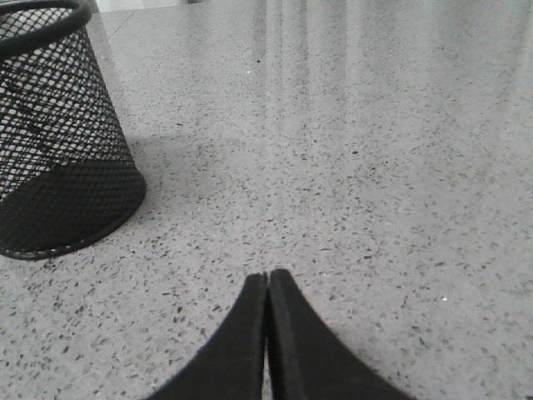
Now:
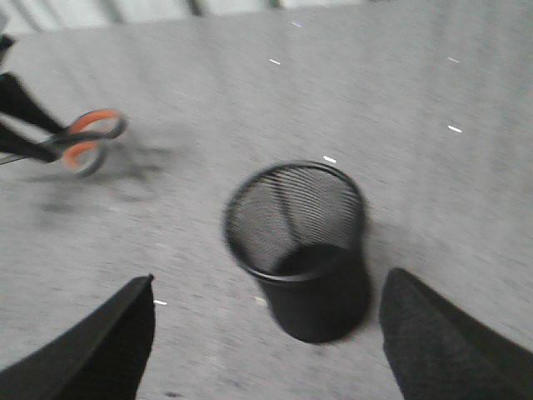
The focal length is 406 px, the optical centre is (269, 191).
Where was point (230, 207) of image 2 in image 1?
out of view
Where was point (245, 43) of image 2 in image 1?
hidden
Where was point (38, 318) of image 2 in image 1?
out of view
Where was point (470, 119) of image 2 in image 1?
[269, 57]
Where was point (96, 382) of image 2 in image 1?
on the gripper
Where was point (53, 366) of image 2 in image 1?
on the gripper
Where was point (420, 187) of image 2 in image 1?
[217, 104]
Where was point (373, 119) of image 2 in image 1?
[174, 67]
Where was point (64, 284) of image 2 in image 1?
out of view
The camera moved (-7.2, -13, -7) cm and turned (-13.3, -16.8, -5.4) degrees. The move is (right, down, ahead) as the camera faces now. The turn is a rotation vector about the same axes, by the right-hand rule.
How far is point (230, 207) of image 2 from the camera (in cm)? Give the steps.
Same point in image 1: out of view, so can't triangulate
Depth ≈ 26.6 cm
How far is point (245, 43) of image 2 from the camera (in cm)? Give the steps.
Same point in image 1: hidden, so can't triangulate
Depth ≈ 59.0 cm
